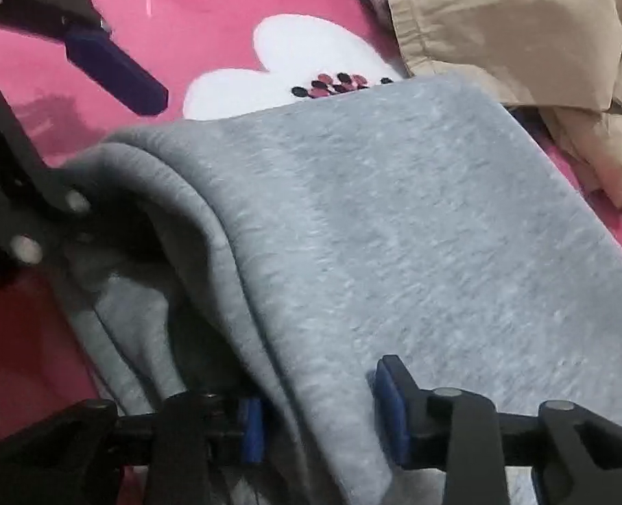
**Question:** Which lies at a shorter distance from the camera: the spot at pixel (19, 295) or the spot at pixel (374, 1)?
**Answer:** the spot at pixel (19, 295)

**Question:** Which lies at a shorter distance from the camera: the spot at pixel (143, 279) or the spot at pixel (439, 29)?
**Answer:** the spot at pixel (143, 279)

**Question:** Which lies at a shorter distance from the camera: the spot at pixel (289, 70) or the spot at pixel (614, 108)?
**Answer:** the spot at pixel (289, 70)

**Question:** What's the camera depth reading for the spot at pixel (120, 297)? Measure in centimetres.
**Answer:** 15.1 centimeters

